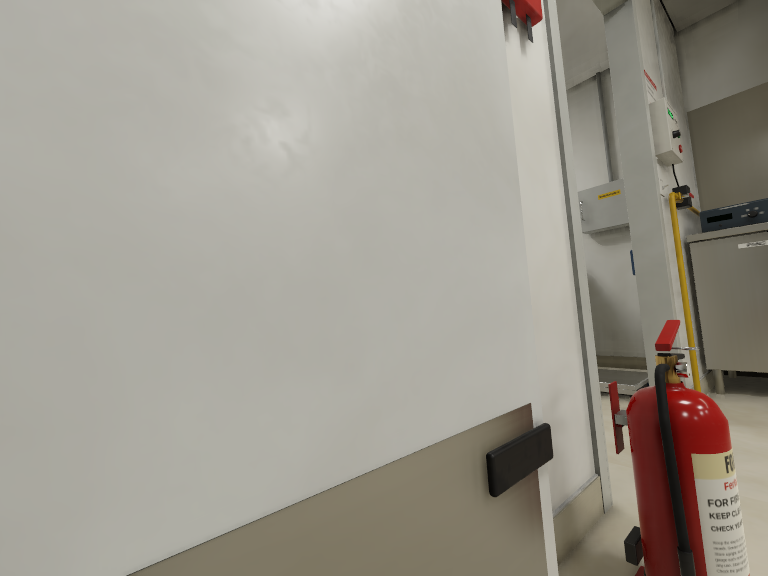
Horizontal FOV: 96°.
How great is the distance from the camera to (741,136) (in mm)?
2291

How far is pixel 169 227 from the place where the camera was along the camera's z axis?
0.883 ft

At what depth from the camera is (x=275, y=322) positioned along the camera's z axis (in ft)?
1.034

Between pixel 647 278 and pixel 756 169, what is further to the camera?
pixel 756 169

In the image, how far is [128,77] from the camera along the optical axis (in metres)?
0.262

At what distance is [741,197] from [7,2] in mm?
3370

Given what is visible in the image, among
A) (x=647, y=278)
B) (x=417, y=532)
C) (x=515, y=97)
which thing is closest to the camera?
(x=417, y=532)

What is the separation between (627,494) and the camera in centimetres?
99.4

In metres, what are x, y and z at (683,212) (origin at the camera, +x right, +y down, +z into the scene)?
(1.820, -0.459, 2.088)

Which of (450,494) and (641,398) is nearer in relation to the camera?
(450,494)

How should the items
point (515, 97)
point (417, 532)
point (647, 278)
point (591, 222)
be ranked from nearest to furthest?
point (417, 532), point (515, 97), point (647, 278), point (591, 222)

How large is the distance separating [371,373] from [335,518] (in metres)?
0.140

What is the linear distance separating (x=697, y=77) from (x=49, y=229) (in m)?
3.635

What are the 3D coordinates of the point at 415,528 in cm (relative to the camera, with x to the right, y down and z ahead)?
(3.6, 27.5, 39.2)

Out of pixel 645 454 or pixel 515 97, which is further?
pixel 515 97

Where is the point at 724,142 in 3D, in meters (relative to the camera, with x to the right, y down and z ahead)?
(2.331, -0.996, 2.353)

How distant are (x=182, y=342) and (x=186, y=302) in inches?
1.23

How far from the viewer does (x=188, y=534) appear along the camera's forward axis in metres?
0.256

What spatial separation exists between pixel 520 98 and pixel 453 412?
81.4cm

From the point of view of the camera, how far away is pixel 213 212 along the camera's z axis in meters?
0.291

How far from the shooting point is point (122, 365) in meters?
0.242

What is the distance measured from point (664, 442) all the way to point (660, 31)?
2.847 m

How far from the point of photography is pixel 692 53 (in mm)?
2480
